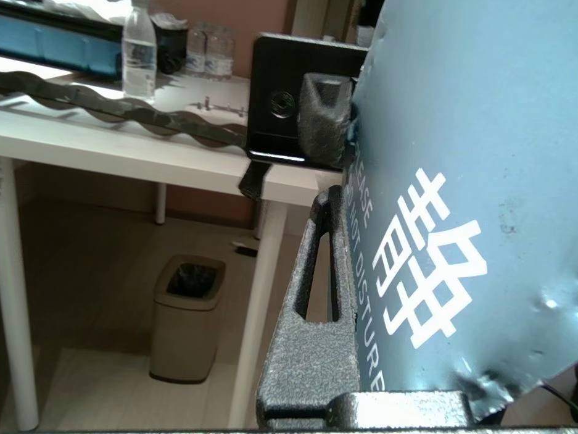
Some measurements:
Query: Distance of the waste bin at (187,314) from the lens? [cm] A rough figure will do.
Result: around 104 cm
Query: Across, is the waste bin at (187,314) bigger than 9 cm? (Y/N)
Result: Y
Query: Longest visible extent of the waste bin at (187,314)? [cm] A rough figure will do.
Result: around 36 cm
